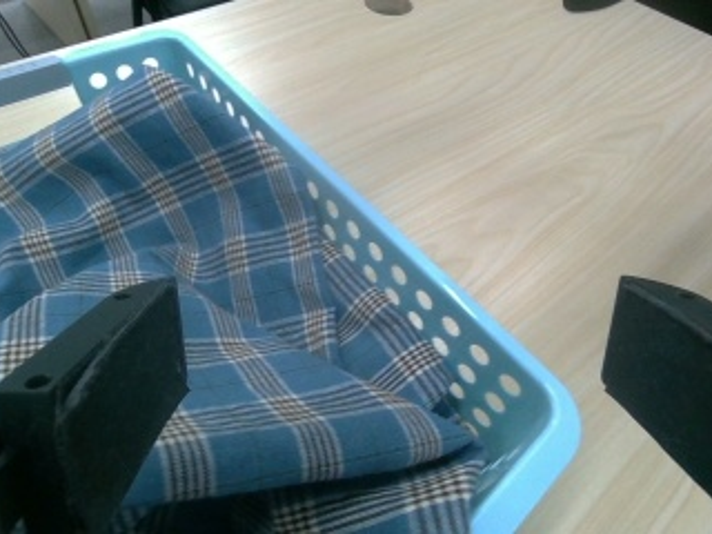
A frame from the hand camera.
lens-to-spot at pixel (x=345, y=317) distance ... 0.212 m.
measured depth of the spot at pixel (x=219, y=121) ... 0.217 m.
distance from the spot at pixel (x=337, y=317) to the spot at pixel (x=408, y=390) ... 0.046 m.
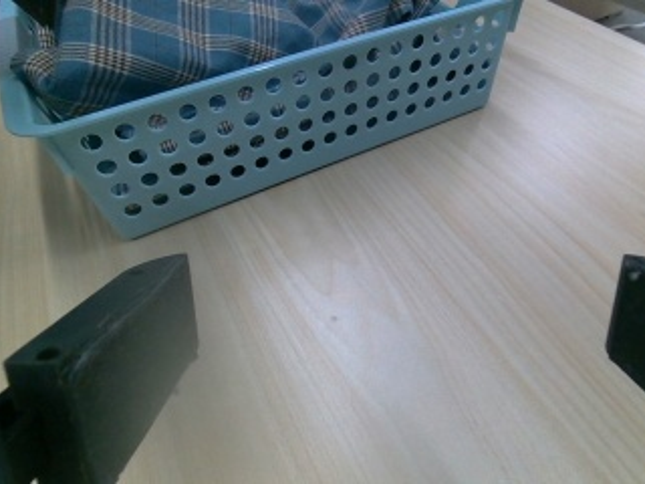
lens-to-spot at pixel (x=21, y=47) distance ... 0.254 m.
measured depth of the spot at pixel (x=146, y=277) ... 0.073 m.
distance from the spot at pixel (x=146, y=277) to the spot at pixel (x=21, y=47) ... 0.253 m.
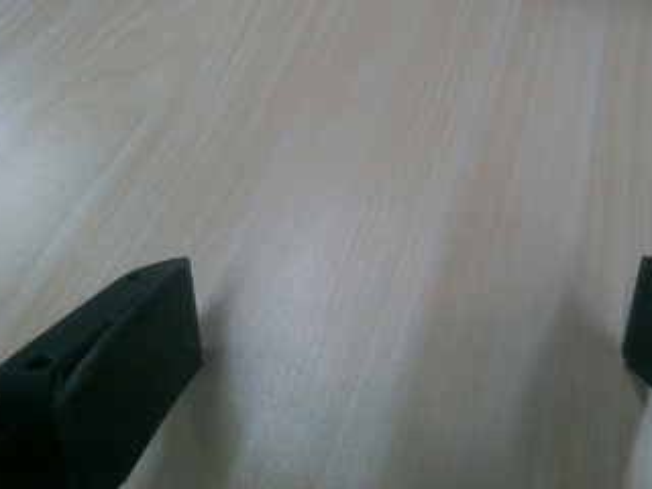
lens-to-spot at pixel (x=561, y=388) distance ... 0.089 m.
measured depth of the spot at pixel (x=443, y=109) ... 0.126 m.
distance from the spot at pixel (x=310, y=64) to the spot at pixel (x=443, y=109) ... 0.044 m.
